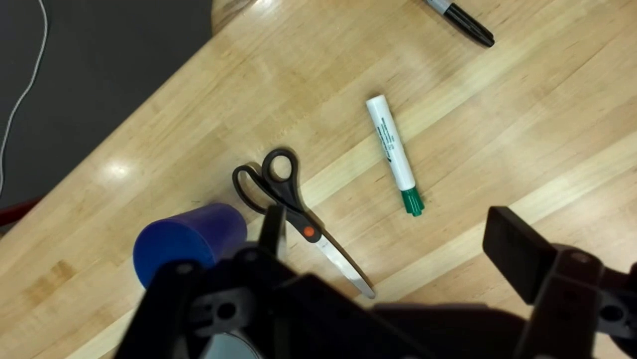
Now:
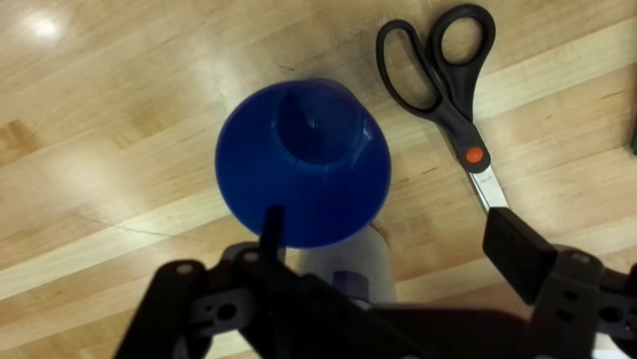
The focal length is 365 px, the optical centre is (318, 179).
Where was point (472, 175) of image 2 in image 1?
[314, 244]
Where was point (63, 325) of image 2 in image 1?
out of view
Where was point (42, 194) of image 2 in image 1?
[78, 304]
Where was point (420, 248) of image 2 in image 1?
hidden
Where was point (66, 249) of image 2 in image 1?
[95, 340]
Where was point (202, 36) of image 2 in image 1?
[148, 193]
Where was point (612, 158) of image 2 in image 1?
[401, 216]
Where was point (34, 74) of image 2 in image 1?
[68, 231]
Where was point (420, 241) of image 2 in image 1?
hidden
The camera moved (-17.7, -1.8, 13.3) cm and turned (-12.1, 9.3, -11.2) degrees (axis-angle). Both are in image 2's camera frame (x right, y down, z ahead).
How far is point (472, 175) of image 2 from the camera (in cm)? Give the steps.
Same point in image 1: (314, 244)
Lens distortion: small
Corrected for the turn = (314, 244) rotated by (12.1, -9.3, 11.2) degrees = (250, 159)
Disparity in x = 250 - 472 = -222 px
Pixels from centre = 250 - 318 = -68 px
Depth = (focal length * move right - pixels from centre * move ahead) / disparity = (365 * (-17.7) - (-68) * 13.3) / (-222) = (-6460.5 - (-904.4)) / (-222) = -5556.1 / (-222) = 25.0 cm
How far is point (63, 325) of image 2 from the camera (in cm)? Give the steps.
Same point in image 1: out of view, so can't triangulate
Depth ≈ 35.8 cm
